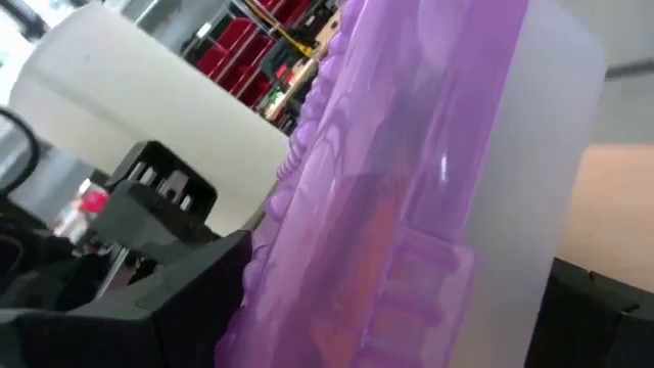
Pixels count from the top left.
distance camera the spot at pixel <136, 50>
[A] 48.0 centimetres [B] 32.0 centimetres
B
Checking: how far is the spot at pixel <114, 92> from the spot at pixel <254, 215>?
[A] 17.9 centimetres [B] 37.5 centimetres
A
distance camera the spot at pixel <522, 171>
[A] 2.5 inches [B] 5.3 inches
A
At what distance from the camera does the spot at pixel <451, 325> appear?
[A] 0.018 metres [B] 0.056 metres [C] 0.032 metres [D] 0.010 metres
B
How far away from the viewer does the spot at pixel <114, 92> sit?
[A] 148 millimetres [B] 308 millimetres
B
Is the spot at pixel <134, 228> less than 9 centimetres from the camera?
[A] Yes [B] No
B
